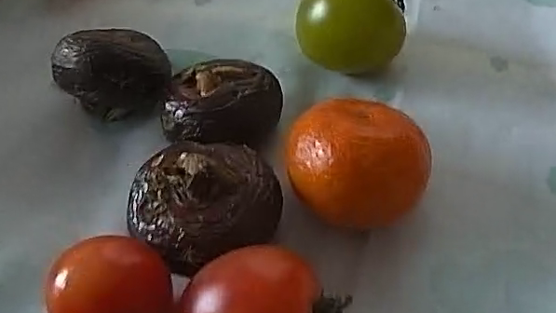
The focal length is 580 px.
The estimated width of the orange seen at (x=355, y=156) is 37 millimeters.
The green fruit appears at a camera distance of 176 millimeters.
Along the camera's viewing axis, the orange seen at (x=355, y=156) is 139 millimeters out.
The depth of the glossy red tomato seen at (x=112, y=282) is 127 millimeters.
In the real scene, the glossy red tomato seen at (x=112, y=282) and the orange seen at (x=355, y=156) are separated by 65 millimeters, point to point.
